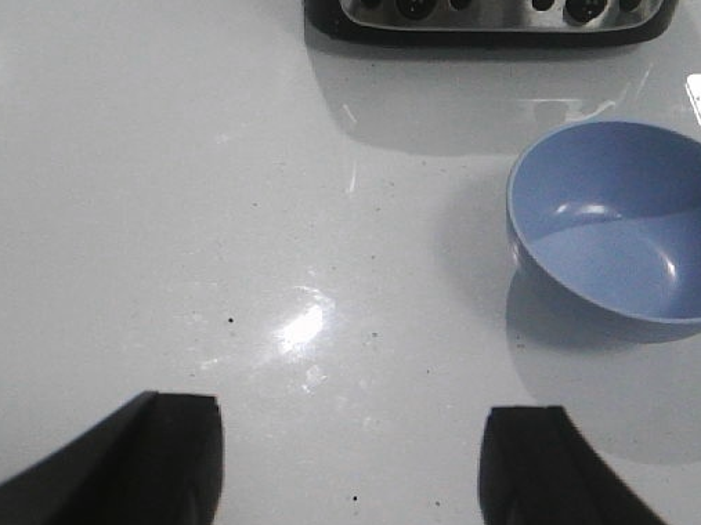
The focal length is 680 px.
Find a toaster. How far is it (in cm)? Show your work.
Position in the image: (541, 17)
Opposite edges: (309, 17), (671, 17)
Size in pixels = 671 - 309 = 362 px
Physical size ≈ 25.0 cm
Distance = focal length × physical size / size in pixels = 680 × 25.0 / 362 = 47.0 cm
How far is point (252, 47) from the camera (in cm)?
49.6
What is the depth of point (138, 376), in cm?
34.5
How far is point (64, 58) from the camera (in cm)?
48.4
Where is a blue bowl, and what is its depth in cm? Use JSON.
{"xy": [647, 238], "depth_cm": 39.5}
